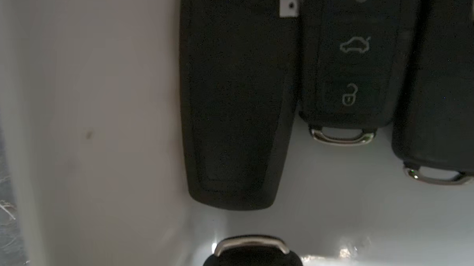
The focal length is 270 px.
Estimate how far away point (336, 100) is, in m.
0.083
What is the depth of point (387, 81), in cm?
8.0
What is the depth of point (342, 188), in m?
0.106
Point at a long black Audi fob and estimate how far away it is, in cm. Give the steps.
Pixel: (240, 23)
Opposite edges: (180, 84), (297, 86)
Size in the image = √((297 − 180)² + (86 − 84)²) = 117 px
Physical size ≈ 3.8 cm
Distance from the camera = focal length × physical size / size in the image = 270 × 3.8 / 117 = 8.8 cm
